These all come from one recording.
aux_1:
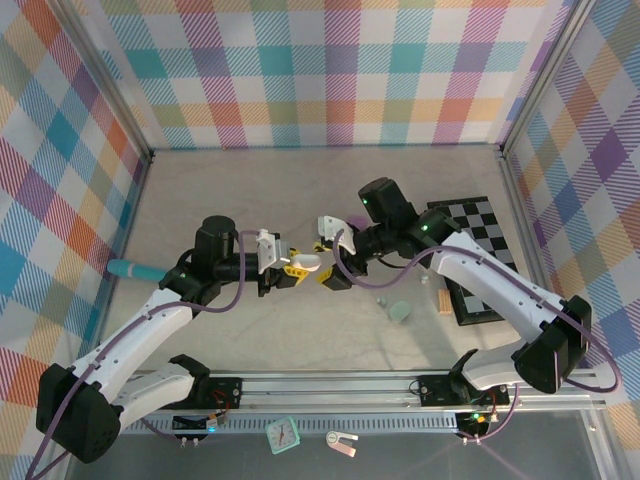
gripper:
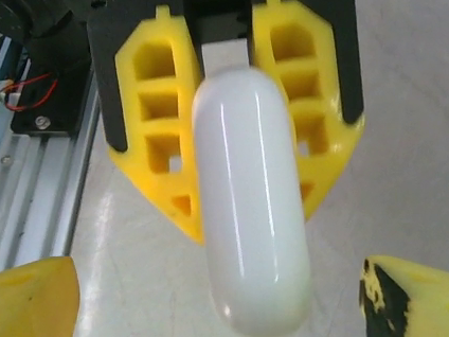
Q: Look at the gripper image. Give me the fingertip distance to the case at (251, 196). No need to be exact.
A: ~2 centimetres.
